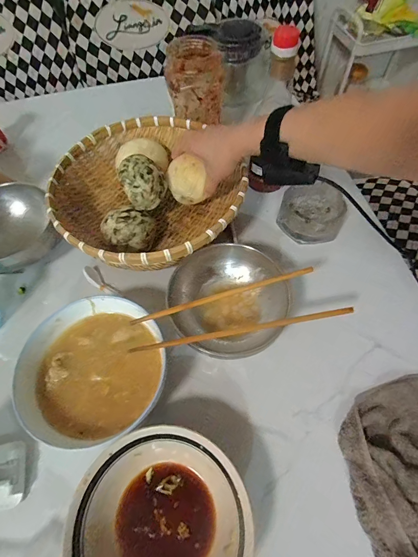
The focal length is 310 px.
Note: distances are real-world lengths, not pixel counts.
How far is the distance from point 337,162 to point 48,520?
496 mm

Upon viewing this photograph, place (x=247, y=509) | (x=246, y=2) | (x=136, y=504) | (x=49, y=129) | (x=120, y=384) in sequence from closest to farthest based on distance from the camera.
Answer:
(x=247, y=509) → (x=136, y=504) → (x=120, y=384) → (x=49, y=129) → (x=246, y=2)

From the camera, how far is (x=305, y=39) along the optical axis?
1112 mm

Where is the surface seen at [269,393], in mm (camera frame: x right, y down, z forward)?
(78, 150, 397)

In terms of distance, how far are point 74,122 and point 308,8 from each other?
0.914 meters

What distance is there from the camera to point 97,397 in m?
0.366

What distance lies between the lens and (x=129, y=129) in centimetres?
55.4

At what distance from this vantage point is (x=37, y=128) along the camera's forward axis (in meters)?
0.697

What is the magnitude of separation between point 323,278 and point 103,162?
43.7 centimetres

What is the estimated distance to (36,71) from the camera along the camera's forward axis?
95.1 cm

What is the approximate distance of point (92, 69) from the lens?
942 millimetres

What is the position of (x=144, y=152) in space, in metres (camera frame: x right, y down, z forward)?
(-0.113, -0.220, 0.535)

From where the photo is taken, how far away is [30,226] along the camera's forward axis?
19.92 inches

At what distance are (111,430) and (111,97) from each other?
0.748 meters

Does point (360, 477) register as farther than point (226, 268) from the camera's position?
No

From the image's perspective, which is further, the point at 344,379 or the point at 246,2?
the point at 246,2

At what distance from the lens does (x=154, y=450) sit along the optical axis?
0.337 meters

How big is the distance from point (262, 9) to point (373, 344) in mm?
1165

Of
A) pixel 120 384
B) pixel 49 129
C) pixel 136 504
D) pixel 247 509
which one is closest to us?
pixel 247 509

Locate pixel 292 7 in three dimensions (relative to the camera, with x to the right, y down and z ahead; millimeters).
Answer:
(285, -930, 1049)

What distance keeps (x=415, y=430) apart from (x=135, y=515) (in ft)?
1.060

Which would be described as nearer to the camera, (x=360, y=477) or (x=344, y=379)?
(x=360, y=477)

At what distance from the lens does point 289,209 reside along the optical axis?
51.9 cm
